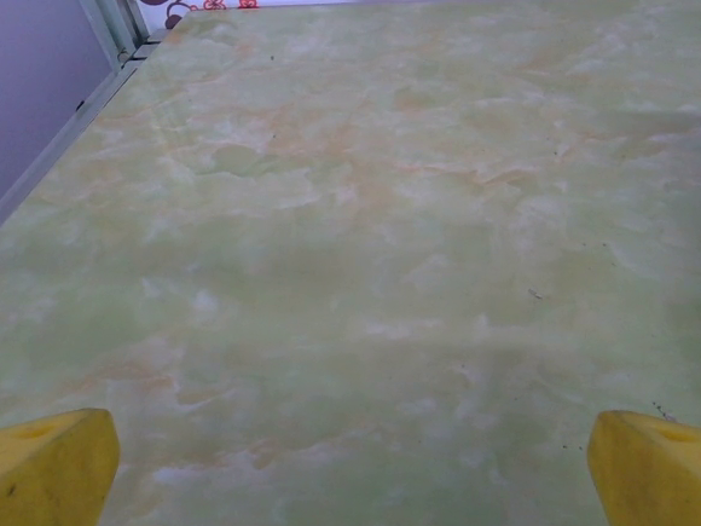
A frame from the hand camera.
**Question:** Let me know whether the spot at column 592, row 181 is farther from the camera than 9.5 centimeters. (yes/no)
**Answer:** Yes

**Question:** Tell me: the spot at column 5, row 394 or the spot at column 481, row 192, which is nearer the camera?
**Answer:** The spot at column 5, row 394 is in front.

**Question:** What depth would a depth sensor at the camera report for the spot at column 100, row 358 (centimeters)? A rough figure will do.
**Answer:** Estimated at 19 centimeters.

**Question:** Estimate the distance between the camera and the spot at column 83, row 231. (Unit: centimeters) A rough figure will do.
**Answer:** Around 24 centimeters.

